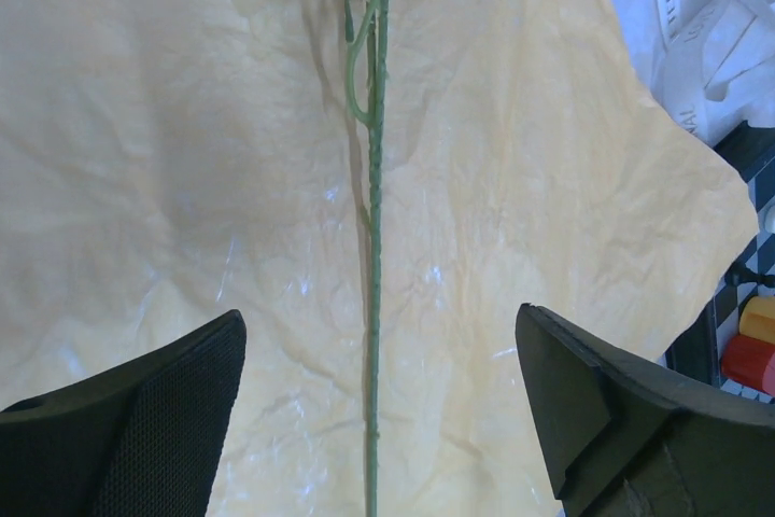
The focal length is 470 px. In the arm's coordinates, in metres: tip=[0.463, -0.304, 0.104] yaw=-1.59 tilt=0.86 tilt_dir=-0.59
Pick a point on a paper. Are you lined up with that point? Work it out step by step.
Paper: at (145, 142)
Where the gripper would land, going straight down: (296, 275)
Error right in the picture ≈ -0.058 m
Error up in the picture ≈ 0.057 m
Picture right, in the arm's axes = (cos(yaw), sin(yaw)) = (cos(-1.59), sin(-1.59)) = (-0.019, -1.000)
Picture up, in the arm's axes = (-sin(yaw), cos(yaw)) = (1.000, -0.019)
Move = error right × picture right + error up × picture up = -0.058 × (-0.019, -1.000) + 0.057 × (1.000, -0.019) = (0.058, 0.057) m
New position = tip + move = (0.463, -0.304) + (0.058, 0.057) = (0.521, -0.247) m
Distance to move = √(0.058² + 0.057²) = 0.081 m
Lined up (within 0.02 m)? 0.081 ≥ 0.02, so no
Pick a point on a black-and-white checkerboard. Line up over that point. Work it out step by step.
Black-and-white checkerboard: at (766, 255)
Where the gripper would land, going straight down: (296, 275)
Error right in the picture ≈ 0.427 m
Error up in the picture ≈ -0.024 m, ignoring height (the point only appears above the landing spot because of the viewpoint)
Picture right, in the arm's axes = (cos(yaw), sin(yaw)) = (cos(-1.59), sin(-1.59)) = (-0.019, -1.000)
Picture up, in the arm's axes = (-sin(yaw), cos(yaw)) = (1.000, -0.019)
Move = error right × picture right + error up × picture up = 0.427 × (-0.019, -1.000) + (-0.024) × (1.000, -0.019) = (-0.032, -0.427) m
New position = tip + move = (0.463, -0.304) + (-0.032, -0.427) = (0.431, -0.731) m
Distance to move = √((-0.032)² + (-0.427)²) = 0.428 m
Already lined up (within 0.02 m)? 0.428 ≥ 0.02, so no
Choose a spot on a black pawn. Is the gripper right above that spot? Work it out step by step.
Black pawn: at (738, 275)
Where the gripper would land, going straight down: (296, 275)
Error right in the picture ≈ 0.355 m
Error up in the picture ≈ -0.032 m
Picture right, in the arm's axes = (cos(yaw), sin(yaw)) = (cos(-1.59), sin(-1.59)) = (-0.019, -1.000)
Picture up, in the arm's axes = (-sin(yaw), cos(yaw)) = (1.000, -0.019)
Move = error right × picture right + error up × picture up = 0.355 × (-0.019, -1.000) + (-0.032) × (1.000, -0.019) = (-0.039, -0.354) m
New position = tip + move = (0.463, -0.304) + (-0.039, -0.354) = (0.424, -0.658) m
Distance to move = √((-0.039)² + (-0.354)²) = 0.356 m
Lined up (within 0.02 m)? 0.356 ≥ 0.02, so no
